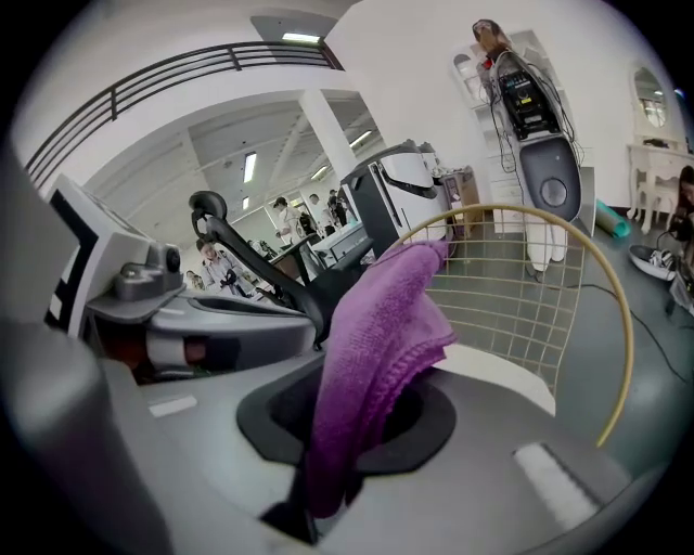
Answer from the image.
What's the depth of pixel <467, 361> in this frame? I need it in centimetres. Format: JSON
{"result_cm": 27.6}

Which lies at a shorter distance from the camera: pixel <474, 165> or pixel <397, 315>? Format: JSON
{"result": "pixel <397, 315>"}

Distance between pixel <397, 315> and pixel <303, 326> please
I need it in centimetres. Format: JSON
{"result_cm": 6.8}

What distance is pixel <356, 240> from the camera at? I need it in centimetres. Format: JSON
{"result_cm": 187.9}

